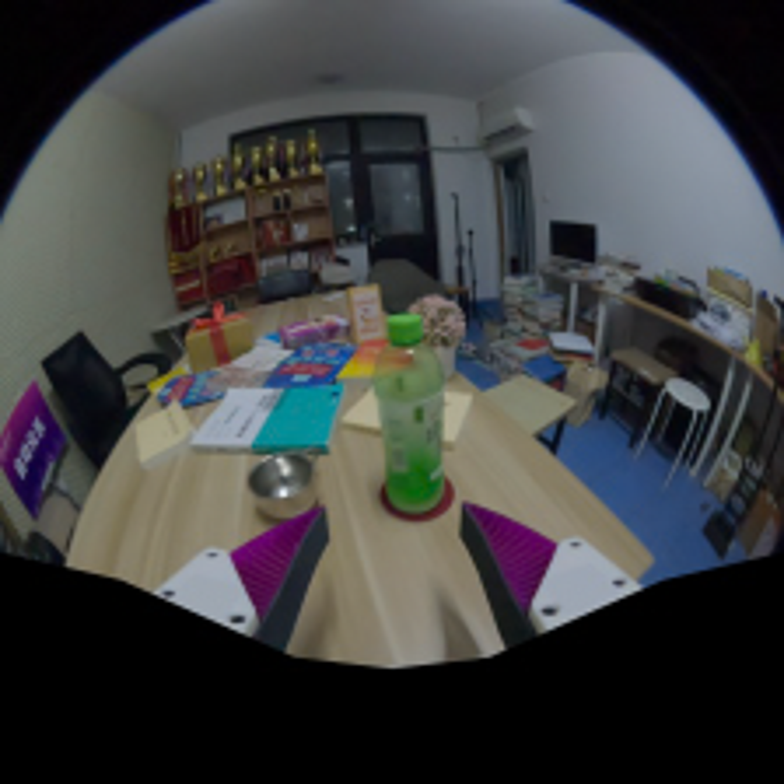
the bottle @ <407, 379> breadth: 5.1 cm
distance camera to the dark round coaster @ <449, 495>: 34.8 cm
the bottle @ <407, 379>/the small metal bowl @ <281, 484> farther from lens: the small metal bowl
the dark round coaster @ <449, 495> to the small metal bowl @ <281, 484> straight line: 20.3 cm
